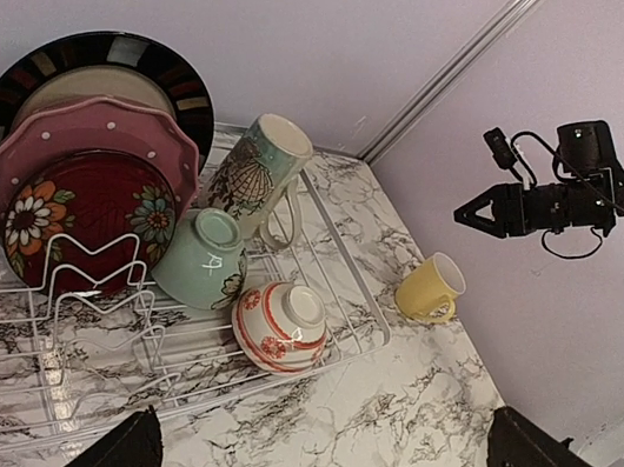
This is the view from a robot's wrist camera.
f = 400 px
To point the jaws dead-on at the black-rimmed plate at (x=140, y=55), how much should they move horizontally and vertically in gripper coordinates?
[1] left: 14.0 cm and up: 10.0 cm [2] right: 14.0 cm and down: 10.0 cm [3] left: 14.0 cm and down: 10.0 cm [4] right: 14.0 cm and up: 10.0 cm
1
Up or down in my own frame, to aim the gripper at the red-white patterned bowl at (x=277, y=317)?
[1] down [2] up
1
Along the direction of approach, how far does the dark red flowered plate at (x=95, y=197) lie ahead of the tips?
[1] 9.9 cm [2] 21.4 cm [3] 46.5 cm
2
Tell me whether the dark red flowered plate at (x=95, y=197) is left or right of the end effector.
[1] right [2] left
2
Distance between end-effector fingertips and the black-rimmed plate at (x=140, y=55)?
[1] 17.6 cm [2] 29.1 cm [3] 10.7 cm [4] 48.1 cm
2
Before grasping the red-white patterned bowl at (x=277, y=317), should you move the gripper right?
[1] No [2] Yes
1
